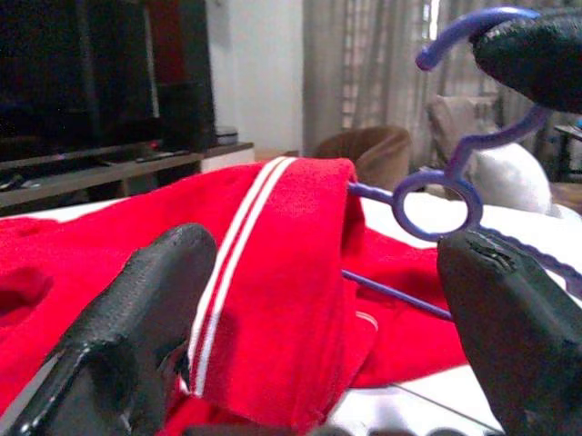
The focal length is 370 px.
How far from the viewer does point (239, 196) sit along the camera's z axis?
0.183m

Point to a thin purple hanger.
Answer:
(437, 202)

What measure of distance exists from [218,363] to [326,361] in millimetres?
42

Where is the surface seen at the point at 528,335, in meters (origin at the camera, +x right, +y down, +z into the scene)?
(0.042, 0.021, 0.065)

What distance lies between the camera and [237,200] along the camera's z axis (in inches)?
7.12

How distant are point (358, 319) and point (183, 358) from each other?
7.17 inches

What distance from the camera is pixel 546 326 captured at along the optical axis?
0.204ft

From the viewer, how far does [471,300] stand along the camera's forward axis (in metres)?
0.084

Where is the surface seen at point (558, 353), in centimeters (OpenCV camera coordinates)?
(4.4, 2.3, 6.1)

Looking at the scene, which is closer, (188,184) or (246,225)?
(246,225)

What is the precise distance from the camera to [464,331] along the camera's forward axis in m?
0.088

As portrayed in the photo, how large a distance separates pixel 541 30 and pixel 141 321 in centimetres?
12.8

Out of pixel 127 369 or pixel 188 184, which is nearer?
pixel 127 369

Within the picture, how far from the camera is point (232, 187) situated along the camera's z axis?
0.195 m

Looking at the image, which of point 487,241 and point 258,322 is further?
point 258,322

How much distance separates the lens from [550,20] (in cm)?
10.5

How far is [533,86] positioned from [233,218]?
12.5cm

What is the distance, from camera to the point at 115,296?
66 mm
